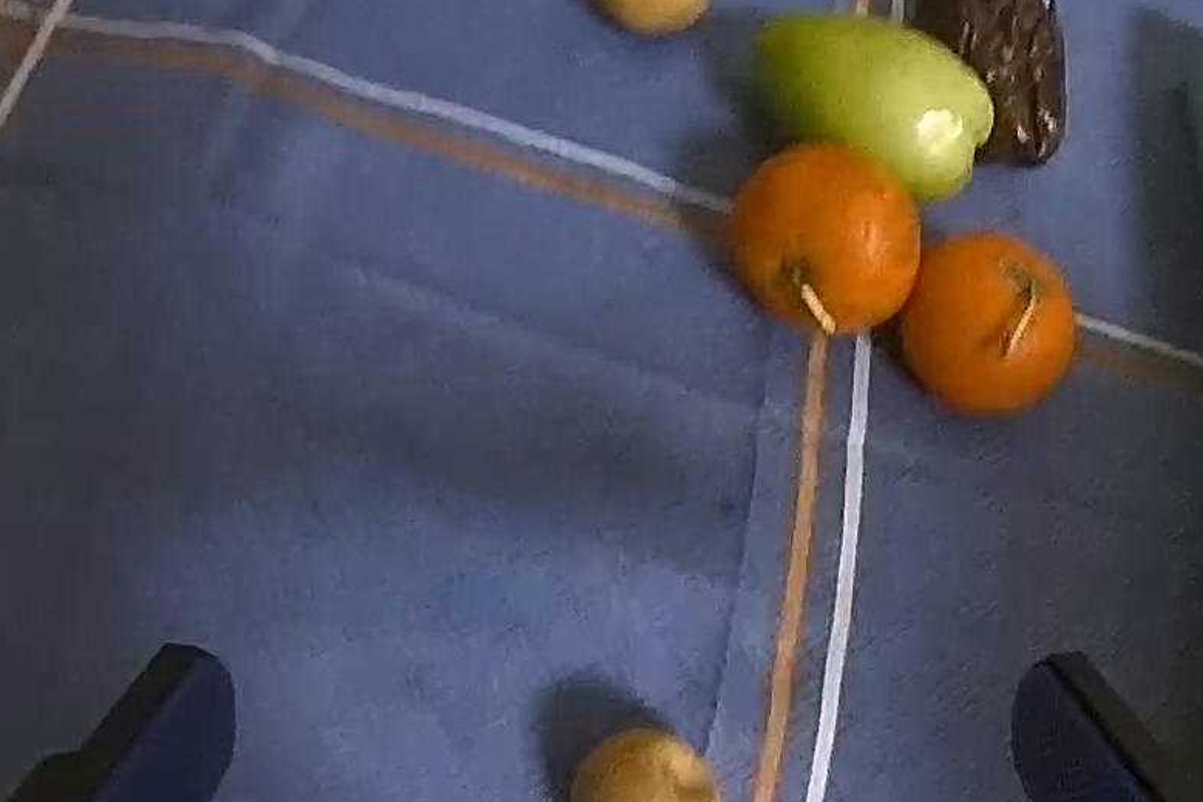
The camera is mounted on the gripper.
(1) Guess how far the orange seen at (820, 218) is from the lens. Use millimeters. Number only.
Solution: 164
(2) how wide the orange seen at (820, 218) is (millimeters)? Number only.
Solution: 36
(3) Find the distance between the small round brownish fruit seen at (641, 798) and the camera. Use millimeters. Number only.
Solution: 135
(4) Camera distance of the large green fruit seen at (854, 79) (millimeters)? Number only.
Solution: 175
